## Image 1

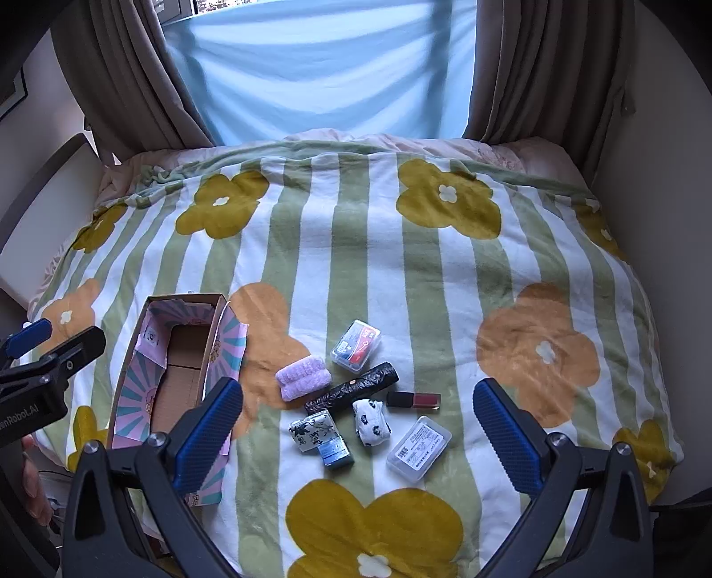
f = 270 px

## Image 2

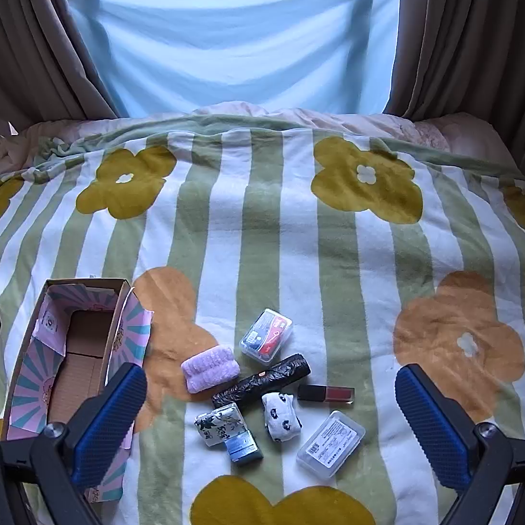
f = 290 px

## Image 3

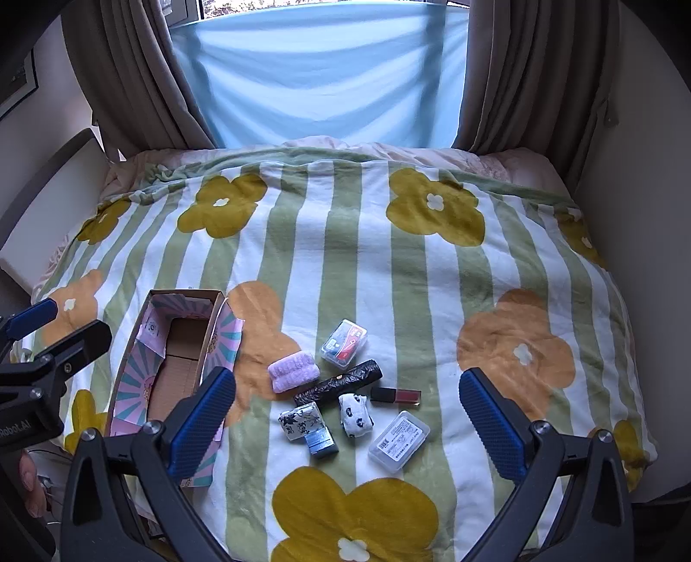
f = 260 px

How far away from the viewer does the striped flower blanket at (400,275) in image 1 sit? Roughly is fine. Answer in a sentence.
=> The picture puts the striped flower blanket at (400,275) in image 1 at a depth of 0.50 m.
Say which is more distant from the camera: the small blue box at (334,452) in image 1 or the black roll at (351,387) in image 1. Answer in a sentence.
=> Ranking the small blue box at (334,452) in image 1 and the black roll at (351,387) in image 1 by depth, the farther comes out as the black roll.
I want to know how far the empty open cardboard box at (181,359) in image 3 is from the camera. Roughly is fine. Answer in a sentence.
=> The estimated depth of the empty open cardboard box at (181,359) in image 3 from the camera is 0.43 m.
